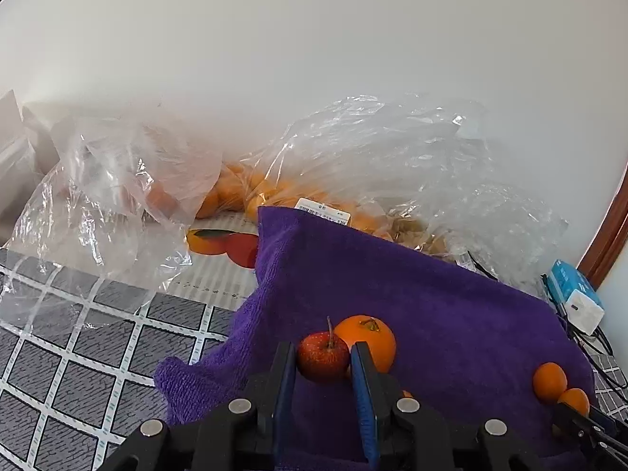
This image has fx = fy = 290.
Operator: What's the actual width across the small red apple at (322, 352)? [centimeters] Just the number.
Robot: 2.2
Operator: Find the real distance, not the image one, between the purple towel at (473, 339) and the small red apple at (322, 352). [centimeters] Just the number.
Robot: 19.6
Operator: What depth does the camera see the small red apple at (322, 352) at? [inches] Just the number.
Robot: 4.5
